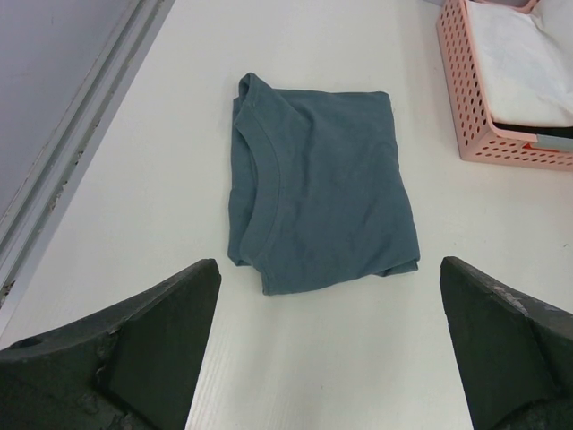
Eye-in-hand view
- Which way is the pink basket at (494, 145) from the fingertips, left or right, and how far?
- Right: 21.0 cm.
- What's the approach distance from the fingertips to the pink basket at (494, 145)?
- Around 30.2 cm.
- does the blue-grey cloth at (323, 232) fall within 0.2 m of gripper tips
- No.
